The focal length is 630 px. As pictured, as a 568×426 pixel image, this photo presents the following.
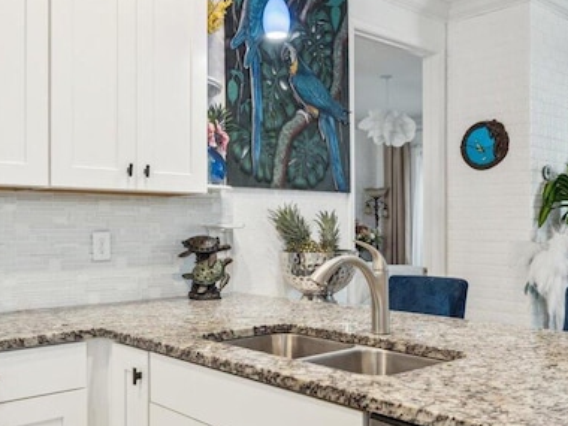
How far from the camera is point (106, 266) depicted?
268 cm

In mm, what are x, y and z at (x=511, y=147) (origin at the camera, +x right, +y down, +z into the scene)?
(1487, -428, 4078)

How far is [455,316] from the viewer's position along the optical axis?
2587mm

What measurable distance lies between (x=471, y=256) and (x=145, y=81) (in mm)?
2667

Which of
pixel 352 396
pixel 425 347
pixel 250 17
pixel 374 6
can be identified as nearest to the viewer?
pixel 352 396

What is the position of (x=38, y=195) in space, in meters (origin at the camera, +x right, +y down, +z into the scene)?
(-0.97, -0.07, 2.48)

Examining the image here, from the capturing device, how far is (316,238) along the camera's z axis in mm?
3460

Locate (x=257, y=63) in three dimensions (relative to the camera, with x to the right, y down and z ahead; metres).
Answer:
(-0.13, -0.77, 3.25)

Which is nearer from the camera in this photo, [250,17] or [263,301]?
[263,301]

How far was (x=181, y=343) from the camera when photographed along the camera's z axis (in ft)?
5.76

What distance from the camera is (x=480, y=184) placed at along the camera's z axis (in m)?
4.24

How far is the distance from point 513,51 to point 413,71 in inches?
94.4

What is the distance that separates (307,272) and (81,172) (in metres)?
1.19

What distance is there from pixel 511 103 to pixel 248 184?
6.52 ft

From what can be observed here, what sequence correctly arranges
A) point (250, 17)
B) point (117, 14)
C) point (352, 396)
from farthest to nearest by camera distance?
point (250, 17), point (117, 14), point (352, 396)

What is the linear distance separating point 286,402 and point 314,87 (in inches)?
95.5

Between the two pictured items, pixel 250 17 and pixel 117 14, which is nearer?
pixel 117 14

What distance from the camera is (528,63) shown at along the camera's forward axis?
4.02 m

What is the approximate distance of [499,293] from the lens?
13.3 feet

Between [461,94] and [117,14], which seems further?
[461,94]

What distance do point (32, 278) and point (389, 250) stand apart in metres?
7.25

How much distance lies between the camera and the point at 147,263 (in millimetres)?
2804

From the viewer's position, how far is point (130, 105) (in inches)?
96.7
